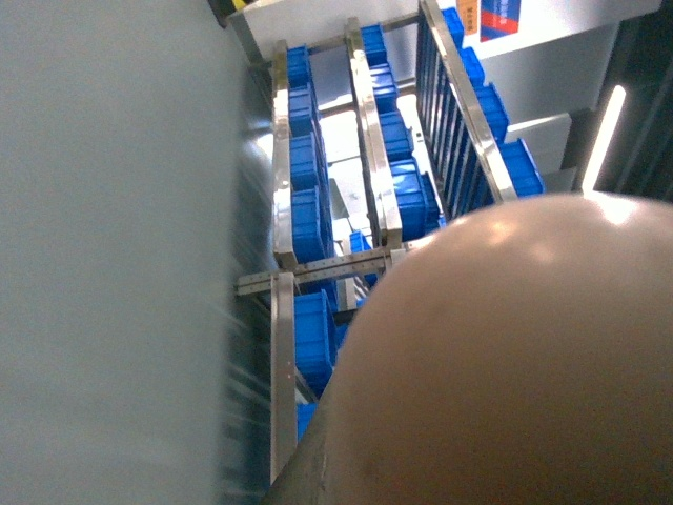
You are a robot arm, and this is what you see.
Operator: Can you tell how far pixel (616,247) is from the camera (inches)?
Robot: approx. 2.4 inches
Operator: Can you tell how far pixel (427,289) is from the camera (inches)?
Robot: approx. 2.7 inches
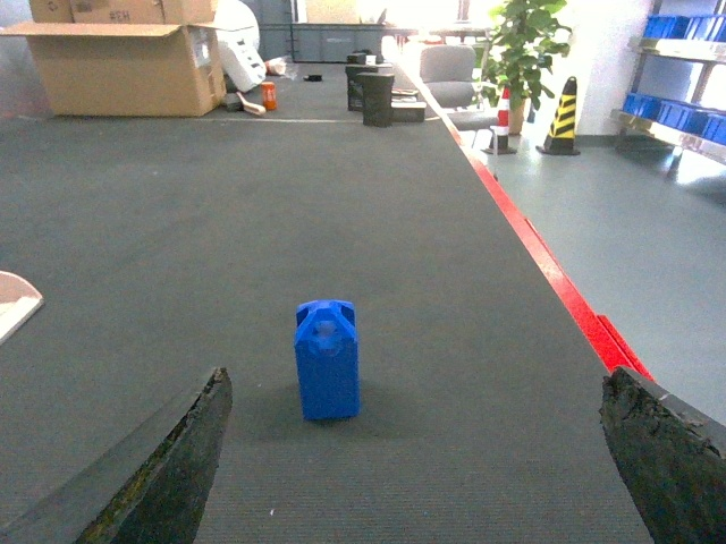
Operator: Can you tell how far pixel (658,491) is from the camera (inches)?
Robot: approx. 3.3 inches
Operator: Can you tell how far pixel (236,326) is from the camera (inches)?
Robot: approx. 18.5 inches
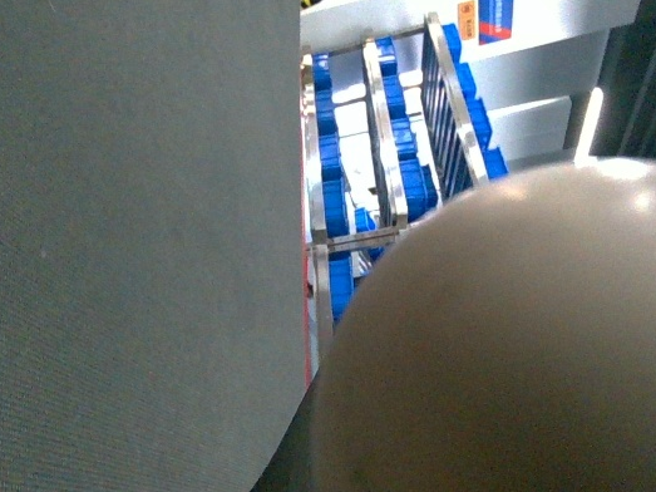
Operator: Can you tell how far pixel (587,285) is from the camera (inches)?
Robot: approx. 2.6 inches
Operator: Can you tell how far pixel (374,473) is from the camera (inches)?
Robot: approx. 2.8 inches
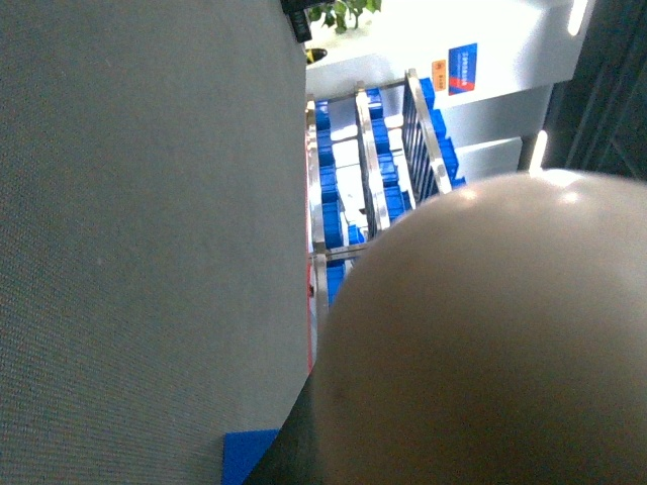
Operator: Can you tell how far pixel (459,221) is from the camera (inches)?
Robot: approx. 2.8 inches
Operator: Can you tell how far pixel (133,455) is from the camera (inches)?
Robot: approx. 10.3 inches
